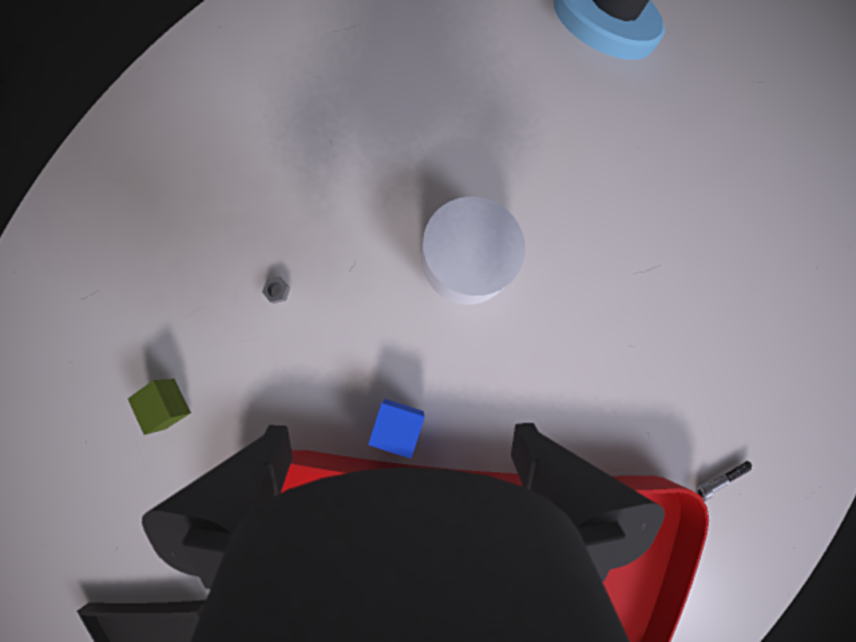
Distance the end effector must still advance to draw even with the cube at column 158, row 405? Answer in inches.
approximately 2.5 inches
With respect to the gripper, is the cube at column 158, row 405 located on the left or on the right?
left
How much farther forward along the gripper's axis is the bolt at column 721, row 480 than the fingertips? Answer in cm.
approximately 4.1 centimetres
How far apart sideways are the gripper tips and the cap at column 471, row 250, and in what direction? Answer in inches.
1.3 inches to the right
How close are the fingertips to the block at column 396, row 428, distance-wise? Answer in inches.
approximately 2.6 inches
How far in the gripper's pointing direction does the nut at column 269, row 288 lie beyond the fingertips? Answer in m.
approximately 0.105 metres
